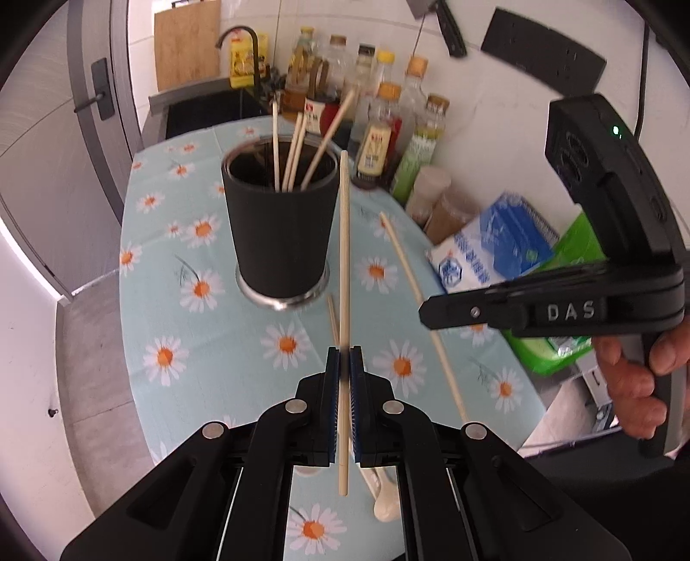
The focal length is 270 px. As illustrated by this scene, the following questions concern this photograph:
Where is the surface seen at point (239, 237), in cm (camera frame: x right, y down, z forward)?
(-10.1, -4.8, 23.4)

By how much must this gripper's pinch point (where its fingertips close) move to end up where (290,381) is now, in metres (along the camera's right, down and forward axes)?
(-0.059, 0.064, 0.136)

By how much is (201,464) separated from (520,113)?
44.0cm

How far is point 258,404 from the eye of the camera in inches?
9.72

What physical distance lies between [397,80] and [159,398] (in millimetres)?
617

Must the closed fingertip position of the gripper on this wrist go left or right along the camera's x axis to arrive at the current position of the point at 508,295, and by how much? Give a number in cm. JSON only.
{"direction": "right", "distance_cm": 6.9}

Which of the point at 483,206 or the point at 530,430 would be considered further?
the point at 483,206

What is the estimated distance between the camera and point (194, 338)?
269 millimetres

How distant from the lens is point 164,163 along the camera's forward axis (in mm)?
435

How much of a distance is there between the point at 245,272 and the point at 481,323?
246 mm

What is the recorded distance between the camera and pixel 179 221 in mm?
355

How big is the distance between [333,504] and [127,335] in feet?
1.01

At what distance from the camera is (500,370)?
1.027ft

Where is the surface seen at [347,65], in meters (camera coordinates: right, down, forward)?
(0.002, -0.461, 0.408)

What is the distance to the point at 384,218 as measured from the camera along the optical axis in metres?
0.42

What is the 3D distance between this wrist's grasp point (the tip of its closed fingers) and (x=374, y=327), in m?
0.19

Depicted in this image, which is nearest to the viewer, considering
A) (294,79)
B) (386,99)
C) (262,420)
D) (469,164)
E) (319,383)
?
(262,420)

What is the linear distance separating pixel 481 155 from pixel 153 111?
1.07 m

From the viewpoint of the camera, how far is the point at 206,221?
36.4 cm

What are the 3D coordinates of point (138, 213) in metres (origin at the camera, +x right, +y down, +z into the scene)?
(-0.368, -0.132, 0.351)

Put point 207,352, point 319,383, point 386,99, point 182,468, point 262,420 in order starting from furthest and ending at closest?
point 386,99
point 207,352
point 319,383
point 262,420
point 182,468

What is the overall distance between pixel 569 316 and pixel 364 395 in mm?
81

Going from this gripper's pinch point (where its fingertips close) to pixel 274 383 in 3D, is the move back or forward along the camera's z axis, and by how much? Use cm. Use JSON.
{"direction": "forward", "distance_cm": 13.2}

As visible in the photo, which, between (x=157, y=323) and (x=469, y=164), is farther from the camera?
(x=469, y=164)

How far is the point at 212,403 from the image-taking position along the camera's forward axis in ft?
0.77

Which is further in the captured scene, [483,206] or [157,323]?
[483,206]

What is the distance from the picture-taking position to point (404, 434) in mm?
67
